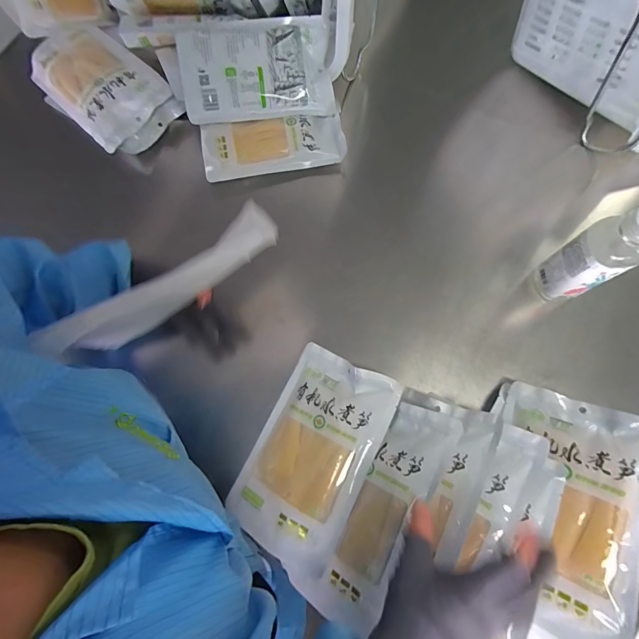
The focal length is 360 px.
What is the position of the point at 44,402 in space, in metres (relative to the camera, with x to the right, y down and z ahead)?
(-0.202, 0.061, 0.265)

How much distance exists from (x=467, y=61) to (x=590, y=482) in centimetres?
76.6

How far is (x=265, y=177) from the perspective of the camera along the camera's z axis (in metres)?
0.624

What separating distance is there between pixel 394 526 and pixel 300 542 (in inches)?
4.59

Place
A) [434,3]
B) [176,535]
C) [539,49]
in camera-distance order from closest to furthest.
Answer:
[176,535] < [539,49] < [434,3]

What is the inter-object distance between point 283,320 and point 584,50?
0.632 m

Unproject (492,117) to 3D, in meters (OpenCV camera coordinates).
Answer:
(0.360, -0.420, 0.749)

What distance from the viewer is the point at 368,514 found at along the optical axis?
1.358 ft

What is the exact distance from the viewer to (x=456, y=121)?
0.784 metres

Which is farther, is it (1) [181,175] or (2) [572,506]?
(1) [181,175]

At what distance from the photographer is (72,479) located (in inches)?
8.66

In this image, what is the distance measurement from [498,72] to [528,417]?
2.160 feet

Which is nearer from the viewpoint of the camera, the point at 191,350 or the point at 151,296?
the point at 151,296

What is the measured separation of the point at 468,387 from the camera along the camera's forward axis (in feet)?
1.705

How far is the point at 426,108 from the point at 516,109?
18.2 centimetres

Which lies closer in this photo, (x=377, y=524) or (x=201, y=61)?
(x=377, y=524)

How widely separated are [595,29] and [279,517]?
0.817 m

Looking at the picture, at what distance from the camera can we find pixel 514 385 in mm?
504

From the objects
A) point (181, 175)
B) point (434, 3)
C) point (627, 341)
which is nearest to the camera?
point (627, 341)

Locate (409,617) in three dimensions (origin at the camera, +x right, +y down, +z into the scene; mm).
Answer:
(72, 239, 289)

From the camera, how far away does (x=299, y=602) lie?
26.19 inches

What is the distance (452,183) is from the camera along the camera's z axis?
32.71 inches

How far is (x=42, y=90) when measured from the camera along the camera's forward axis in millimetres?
675
